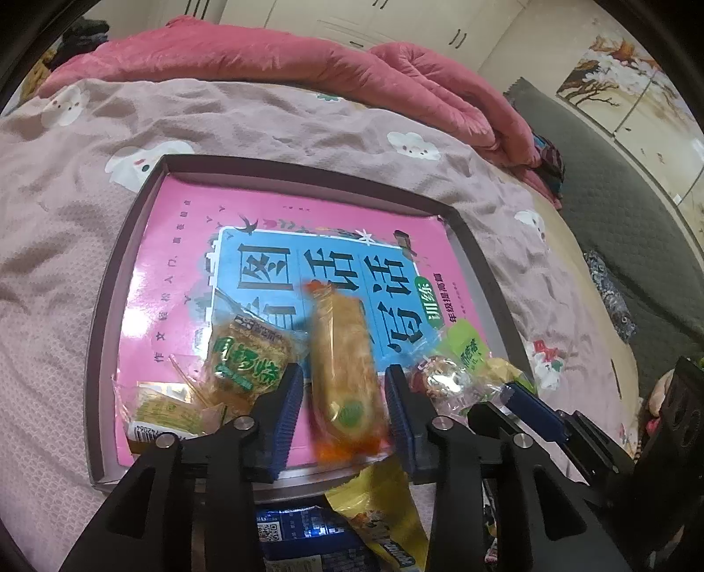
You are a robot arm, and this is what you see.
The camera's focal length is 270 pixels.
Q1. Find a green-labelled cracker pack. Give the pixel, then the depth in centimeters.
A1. column 246, row 356, 12 cm

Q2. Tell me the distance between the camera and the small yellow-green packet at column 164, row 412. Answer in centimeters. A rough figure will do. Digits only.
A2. 8

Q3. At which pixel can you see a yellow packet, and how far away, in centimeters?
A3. column 383, row 515, 9 cm

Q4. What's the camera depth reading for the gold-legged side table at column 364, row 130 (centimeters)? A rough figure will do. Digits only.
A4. no gold-legged side table in view

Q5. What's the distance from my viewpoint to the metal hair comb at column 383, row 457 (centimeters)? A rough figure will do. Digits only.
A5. not in the image

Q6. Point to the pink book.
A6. column 184, row 246

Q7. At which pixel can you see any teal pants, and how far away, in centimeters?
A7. teal pants not found

